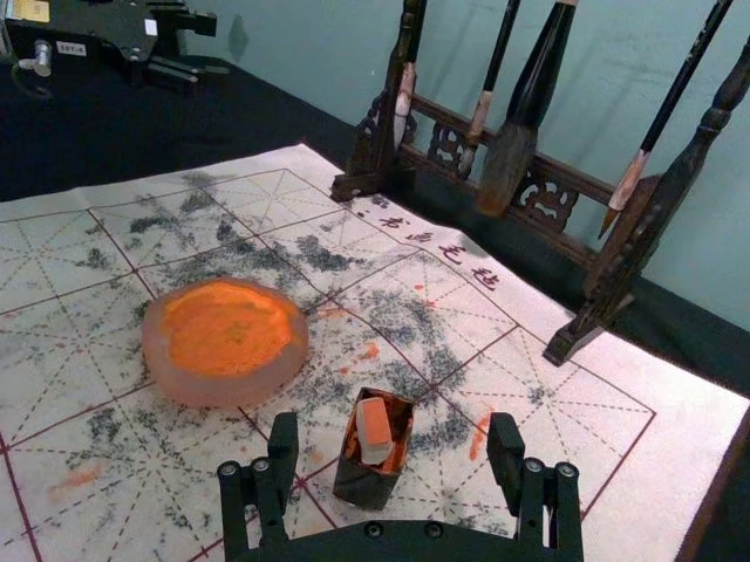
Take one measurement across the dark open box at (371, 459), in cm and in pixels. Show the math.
Physical size ≈ 5.4 cm
Endpoints: (360, 507), (388, 393)
Apparent size = √((388 - 360)² + (507 - 393)²) = 117 px
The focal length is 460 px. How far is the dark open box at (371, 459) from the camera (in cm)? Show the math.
Depth = focal length · physical size / apparent size = 460 · 5.4 / 117 = 21.2 cm
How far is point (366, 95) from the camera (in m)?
0.600
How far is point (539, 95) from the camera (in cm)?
29.7
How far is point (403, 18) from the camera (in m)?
0.386
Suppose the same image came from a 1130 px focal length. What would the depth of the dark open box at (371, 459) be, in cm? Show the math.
Depth = focal length · physical size / apparent size = 1130 · 5.4 / 117 = 52.2 cm
